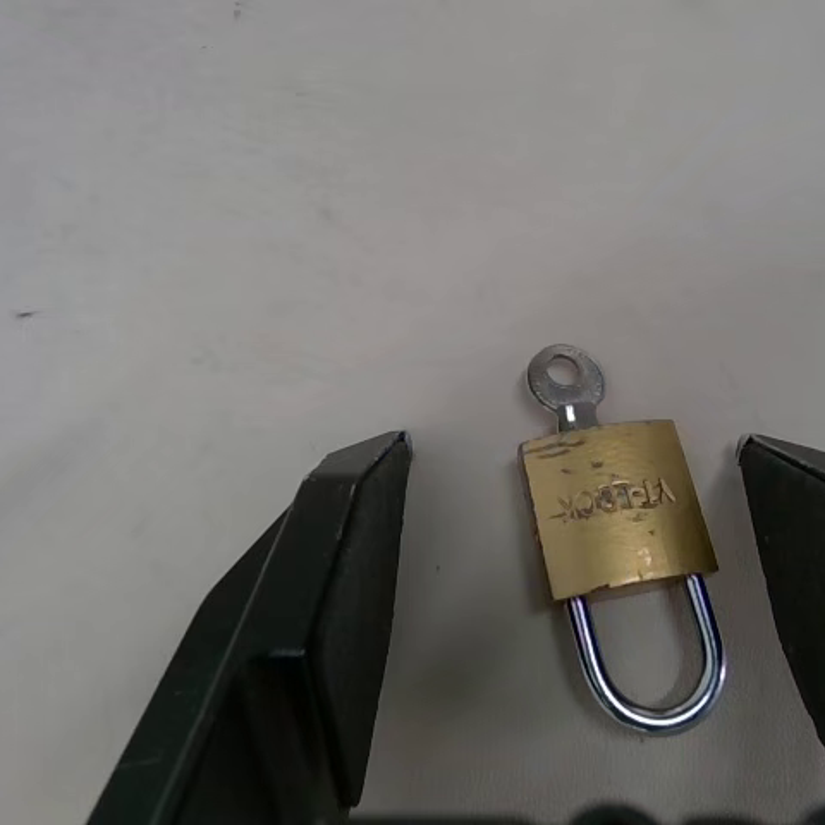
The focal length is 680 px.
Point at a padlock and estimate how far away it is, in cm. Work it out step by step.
Pixel: (616, 511)
Edges: (567, 346), (679, 731)
Size in the image = √((679 - 567)² + (731 - 346)²) = 401 px
Real size ≈ 5.9 cm
Depth = focal length · real size / size in the image = 680 · 5.9 / 401 = 10.0 cm
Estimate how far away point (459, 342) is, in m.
0.111
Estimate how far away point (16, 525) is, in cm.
9.6
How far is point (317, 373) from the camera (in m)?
0.107
